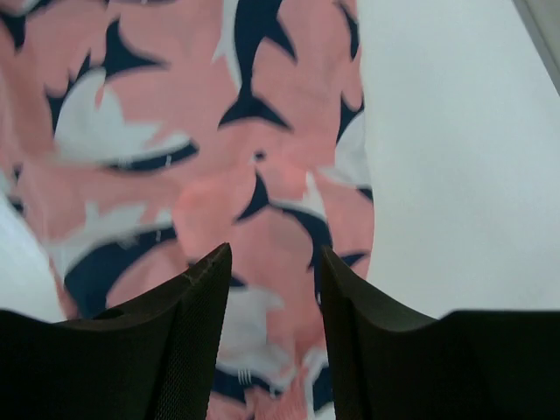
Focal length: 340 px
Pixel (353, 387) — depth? about 0.068 m
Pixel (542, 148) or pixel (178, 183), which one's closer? pixel (178, 183)
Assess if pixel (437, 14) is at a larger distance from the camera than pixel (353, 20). yes
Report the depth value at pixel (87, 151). about 0.240 m
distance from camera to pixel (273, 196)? about 0.268 m
